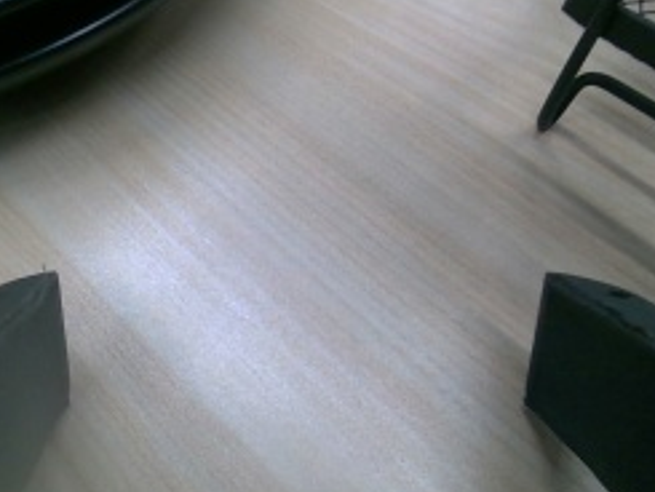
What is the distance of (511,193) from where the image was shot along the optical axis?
129 mm

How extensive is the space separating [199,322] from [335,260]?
0.03m

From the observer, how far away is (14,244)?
10.9 centimetres

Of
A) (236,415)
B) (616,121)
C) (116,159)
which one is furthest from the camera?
(616,121)

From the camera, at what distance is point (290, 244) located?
116 millimetres

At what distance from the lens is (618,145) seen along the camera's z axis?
139mm

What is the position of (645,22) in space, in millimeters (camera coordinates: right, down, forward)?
(53, -37, 107)

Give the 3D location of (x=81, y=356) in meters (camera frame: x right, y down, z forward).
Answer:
(-0.044, 0.020, 0.099)

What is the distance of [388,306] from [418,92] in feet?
0.19

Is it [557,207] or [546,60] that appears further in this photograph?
[546,60]

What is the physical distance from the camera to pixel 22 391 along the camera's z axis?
0.07m

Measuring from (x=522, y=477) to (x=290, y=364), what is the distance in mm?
42

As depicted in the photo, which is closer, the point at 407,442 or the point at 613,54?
the point at 407,442

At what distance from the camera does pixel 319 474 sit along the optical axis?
0.310 ft

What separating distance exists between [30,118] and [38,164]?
1.4 centimetres

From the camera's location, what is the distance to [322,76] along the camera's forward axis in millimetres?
141

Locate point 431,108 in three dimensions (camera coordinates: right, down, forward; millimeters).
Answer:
(23, -32, 139)

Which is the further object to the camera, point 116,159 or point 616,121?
point 616,121

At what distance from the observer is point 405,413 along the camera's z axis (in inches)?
4.00

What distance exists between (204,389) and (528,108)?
0.10 metres

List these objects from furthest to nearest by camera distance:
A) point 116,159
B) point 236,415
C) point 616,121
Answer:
1. point 616,121
2. point 116,159
3. point 236,415

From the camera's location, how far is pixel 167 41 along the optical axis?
14.3 cm

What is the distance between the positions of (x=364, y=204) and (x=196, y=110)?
0.146 ft
